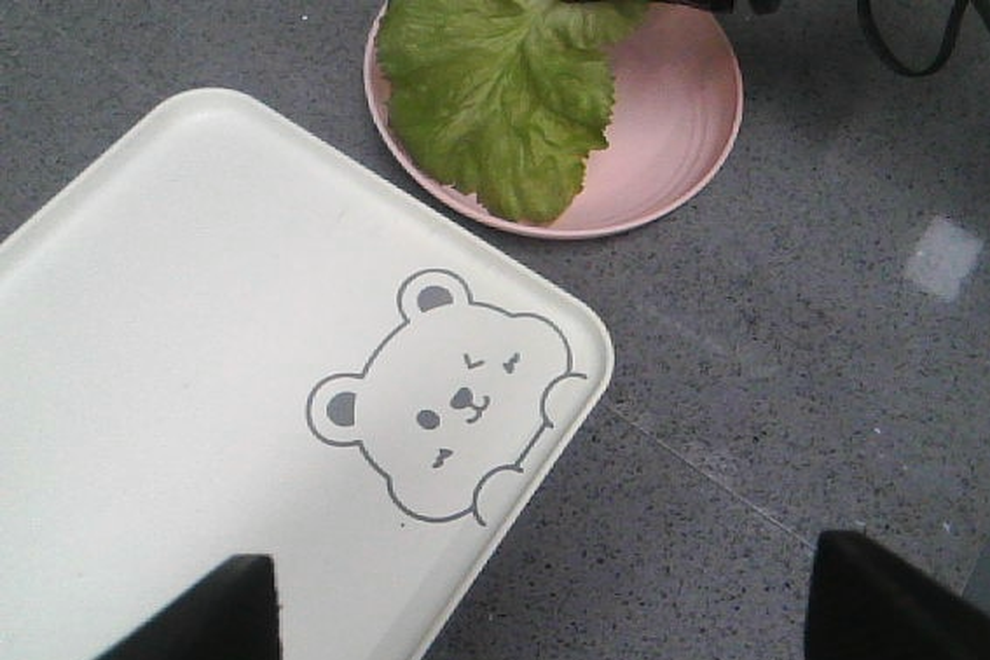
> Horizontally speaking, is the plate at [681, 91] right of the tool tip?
Yes.
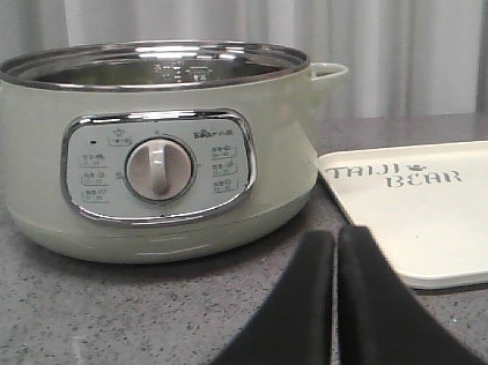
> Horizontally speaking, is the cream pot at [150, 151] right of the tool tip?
No.
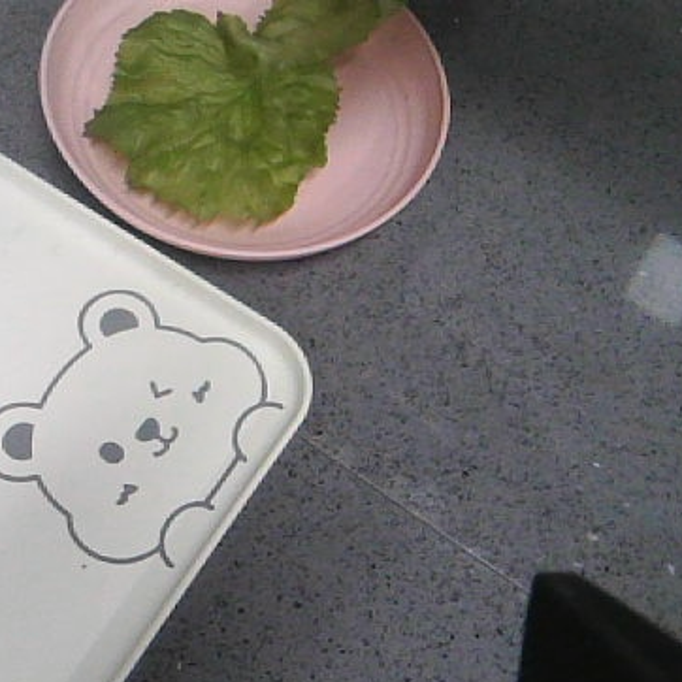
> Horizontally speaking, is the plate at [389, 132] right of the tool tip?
Yes.
